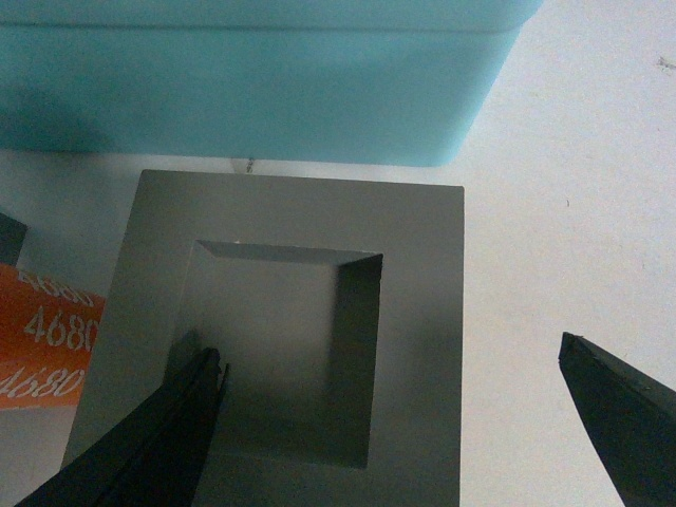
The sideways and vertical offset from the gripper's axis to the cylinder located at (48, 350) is 9.9 centimeters left and 2.0 centimeters down.
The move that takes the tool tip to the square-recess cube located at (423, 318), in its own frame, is 1.2 centimeters right, 0.8 centimeters up and 0.3 centimeters forward.
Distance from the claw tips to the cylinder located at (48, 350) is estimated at 10.4 centimeters.
